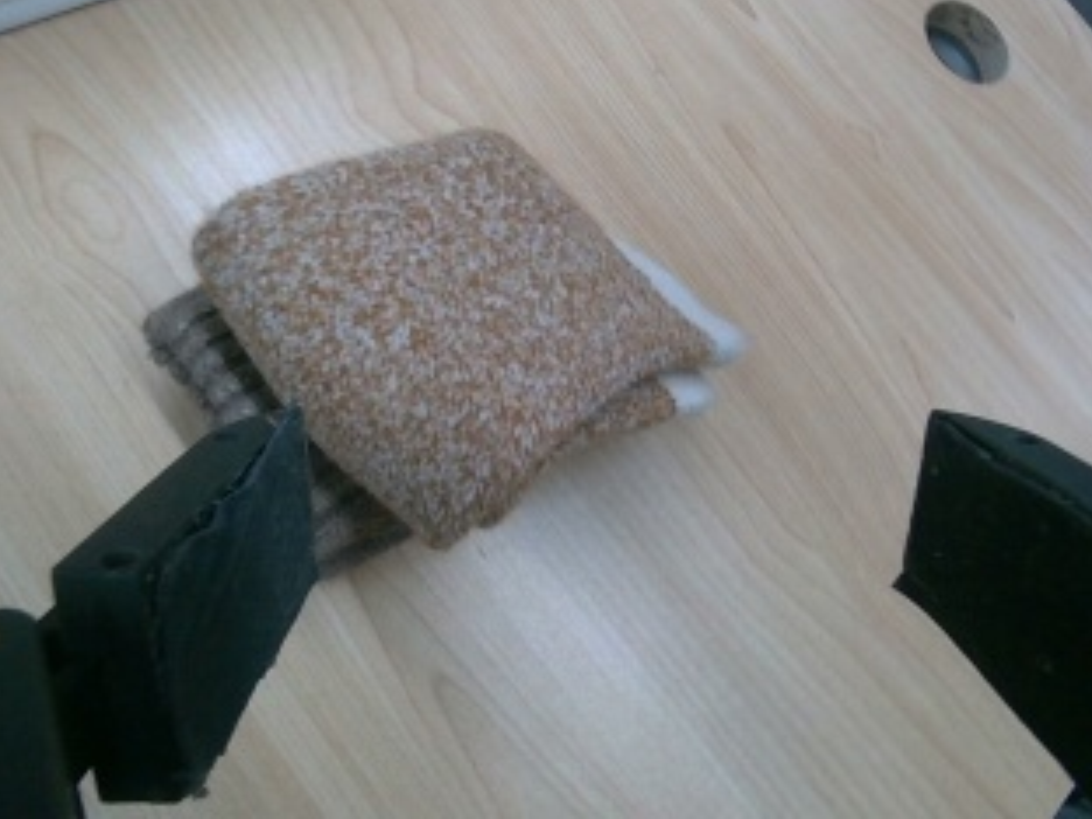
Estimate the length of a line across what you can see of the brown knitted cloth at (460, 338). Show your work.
True size: about 8.8 cm
Edge pixels: (298, 176), (566, 443)
Size in the image = sqrt((566 - 298)^2 + (443 - 176)^2) = 378 px
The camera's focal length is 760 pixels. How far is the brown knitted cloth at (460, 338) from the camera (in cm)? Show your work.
Distance = focal length * true size / size in the image = 760 * 8.8 / 378 = 17.7 cm
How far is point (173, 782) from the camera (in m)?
0.07
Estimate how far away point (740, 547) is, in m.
0.27
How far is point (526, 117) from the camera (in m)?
0.29
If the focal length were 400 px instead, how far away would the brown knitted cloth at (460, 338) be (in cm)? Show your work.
Distance = focal length * true size / size in the image = 400 * 8.8 / 378 = 9.3 cm
